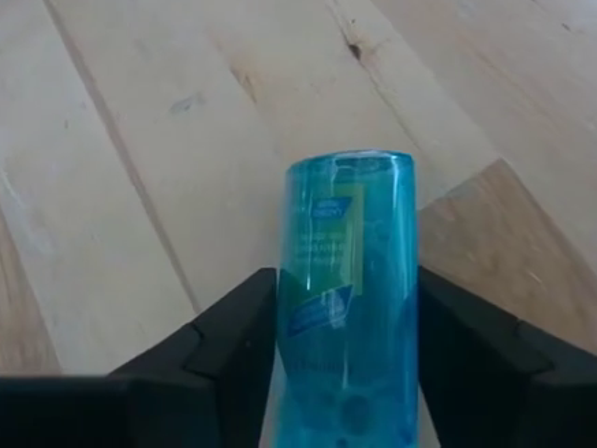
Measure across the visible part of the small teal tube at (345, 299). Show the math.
True size: about 2.8 cm
Endpoints: (278, 299), (417, 299)
Apparent size = 417 - 278 = 139 px
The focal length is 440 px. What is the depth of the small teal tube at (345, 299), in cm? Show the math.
Distance from the camera = focal length * true size / apparent size = 440 * 2.8 / 139 = 8.9 cm
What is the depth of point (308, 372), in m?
0.085
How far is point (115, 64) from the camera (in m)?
0.126
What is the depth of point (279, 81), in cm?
11.5
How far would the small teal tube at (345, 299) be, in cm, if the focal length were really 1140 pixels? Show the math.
Distance from the camera = focal length * true size / apparent size = 1140 * 2.8 / 139 = 23.0 cm
